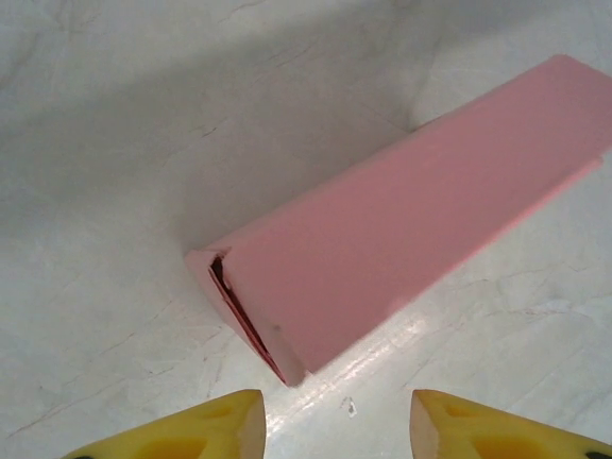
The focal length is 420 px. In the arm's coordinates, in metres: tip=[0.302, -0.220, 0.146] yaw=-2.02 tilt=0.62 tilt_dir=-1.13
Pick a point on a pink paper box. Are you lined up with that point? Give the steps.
Pink paper box: at (303, 281)
Going straight down, the gripper lands at: (230, 330)
Gap right in the image ≈ -0.004 m
Gap up in the image ≈ 0.029 m
Image right, in the arm's axes = (cos(yaw), sin(yaw)) = (cos(-2.02), sin(-2.02)) = (-0.434, -0.901)
Image up, in the arm's axes = (-sin(yaw), cos(yaw)) = (0.901, -0.434)
Move = gap right × image right + gap up × image up = -0.004 × (-0.434, -0.901) + 0.029 × (0.901, -0.434) = (0.028, -0.009) m
Target = tip + move = (0.302, -0.220) + (0.028, -0.009) = (0.330, -0.229) m
Length of the move = √(0.028² + (-0.009)²) = 0.029 m
Lined up (within 0.02 m)? 0.029 ≥ 0.02, so no
